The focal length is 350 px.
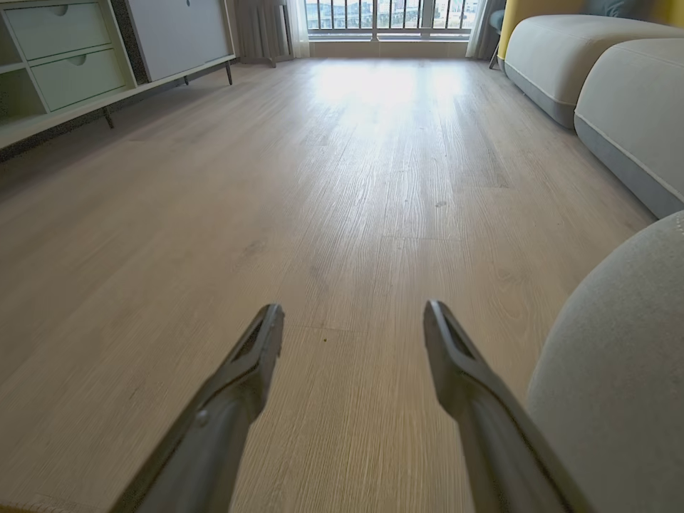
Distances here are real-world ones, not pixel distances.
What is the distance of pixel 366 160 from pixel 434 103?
814 millimetres

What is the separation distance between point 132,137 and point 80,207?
25.00 inches

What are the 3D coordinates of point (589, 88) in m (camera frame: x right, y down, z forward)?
(0.801, -0.543, 1.099)

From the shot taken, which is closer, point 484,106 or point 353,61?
point 484,106

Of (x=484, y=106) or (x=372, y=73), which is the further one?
(x=372, y=73)

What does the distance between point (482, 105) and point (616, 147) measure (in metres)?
0.90

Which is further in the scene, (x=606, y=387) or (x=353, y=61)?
(x=353, y=61)

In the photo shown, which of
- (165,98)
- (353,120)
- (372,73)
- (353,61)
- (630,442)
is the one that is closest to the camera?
(630,442)

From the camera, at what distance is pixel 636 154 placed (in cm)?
84.5

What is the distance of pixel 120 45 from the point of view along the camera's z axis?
136.9 centimetres

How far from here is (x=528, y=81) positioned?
1649 millimetres

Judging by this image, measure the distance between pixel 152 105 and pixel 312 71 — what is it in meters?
1.20

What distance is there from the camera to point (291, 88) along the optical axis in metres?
2.16

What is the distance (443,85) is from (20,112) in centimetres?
203.0

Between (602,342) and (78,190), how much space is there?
1354 millimetres

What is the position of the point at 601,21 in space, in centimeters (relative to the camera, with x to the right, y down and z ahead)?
(106.7, -96.8, 137.6)

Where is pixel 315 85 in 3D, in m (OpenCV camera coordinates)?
(-0.167, -1.080, 2.210)

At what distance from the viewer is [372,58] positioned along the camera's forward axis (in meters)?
3.07

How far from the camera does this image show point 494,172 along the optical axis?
108.4 centimetres

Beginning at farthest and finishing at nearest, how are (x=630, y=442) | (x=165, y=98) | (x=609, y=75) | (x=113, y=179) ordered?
(x=165, y=98) → (x=113, y=179) → (x=609, y=75) → (x=630, y=442)

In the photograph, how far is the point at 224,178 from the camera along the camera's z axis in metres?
1.13

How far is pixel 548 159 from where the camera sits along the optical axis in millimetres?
1137

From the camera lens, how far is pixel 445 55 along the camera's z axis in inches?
118.19
